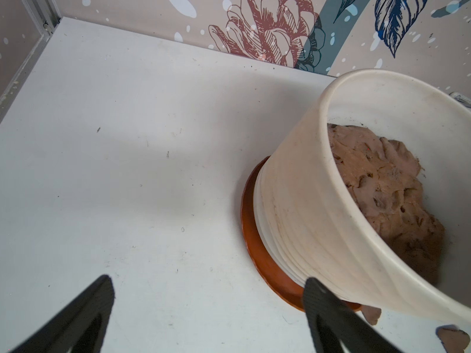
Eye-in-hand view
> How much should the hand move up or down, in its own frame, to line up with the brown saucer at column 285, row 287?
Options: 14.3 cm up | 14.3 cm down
14.3 cm down
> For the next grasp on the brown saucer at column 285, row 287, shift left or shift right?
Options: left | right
right
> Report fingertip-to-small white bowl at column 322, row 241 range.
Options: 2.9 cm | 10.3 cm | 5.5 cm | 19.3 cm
10.3 cm
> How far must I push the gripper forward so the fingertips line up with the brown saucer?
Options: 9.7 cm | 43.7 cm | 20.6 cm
9.7 cm
